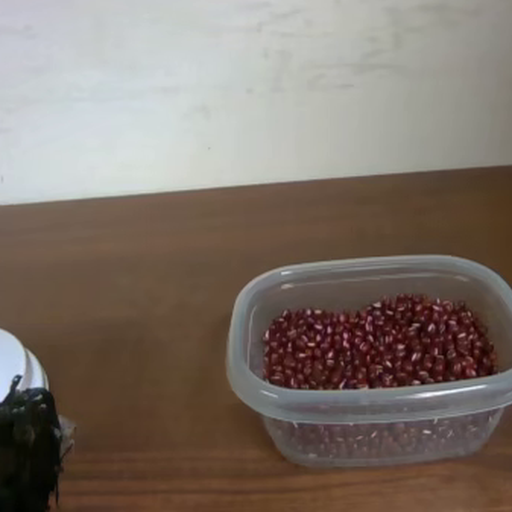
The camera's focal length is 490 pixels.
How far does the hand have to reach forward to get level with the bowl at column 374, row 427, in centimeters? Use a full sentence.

Measured along the approach axis, the fingertips are short of the bowl at column 374, row 427 by 10.9 centimeters.

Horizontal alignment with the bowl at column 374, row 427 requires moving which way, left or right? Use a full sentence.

Aligning the TCP with the bowl at column 374, row 427 requires a shift to the right.

